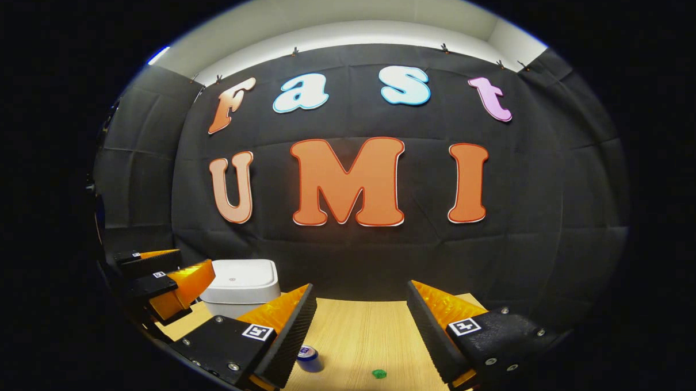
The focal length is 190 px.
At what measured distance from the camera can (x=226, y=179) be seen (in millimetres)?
605

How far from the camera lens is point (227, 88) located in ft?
2.01

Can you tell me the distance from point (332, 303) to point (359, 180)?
0.52 meters

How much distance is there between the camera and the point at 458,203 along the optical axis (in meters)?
0.51

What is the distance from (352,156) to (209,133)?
2.067 ft

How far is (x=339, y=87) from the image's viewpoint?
549mm

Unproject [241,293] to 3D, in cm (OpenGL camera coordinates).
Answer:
(-22.0, -22.2, -28.3)

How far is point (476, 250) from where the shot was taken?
0.51 meters

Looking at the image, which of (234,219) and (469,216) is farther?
(234,219)

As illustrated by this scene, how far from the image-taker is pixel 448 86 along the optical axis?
49.0 centimetres

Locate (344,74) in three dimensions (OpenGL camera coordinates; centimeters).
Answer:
(-1.9, 50.6, -54.6)

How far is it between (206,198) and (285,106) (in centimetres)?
50.2

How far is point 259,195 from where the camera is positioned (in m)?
0.60

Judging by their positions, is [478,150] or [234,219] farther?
[234,219]

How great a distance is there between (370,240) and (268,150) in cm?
48.5

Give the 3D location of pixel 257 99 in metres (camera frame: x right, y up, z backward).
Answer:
(-0.370, 0.449, -0.603)

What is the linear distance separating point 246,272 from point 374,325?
0.42 metres

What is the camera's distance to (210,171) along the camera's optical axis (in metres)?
0.59

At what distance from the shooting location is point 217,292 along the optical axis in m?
0.26

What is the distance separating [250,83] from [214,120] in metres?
0.25
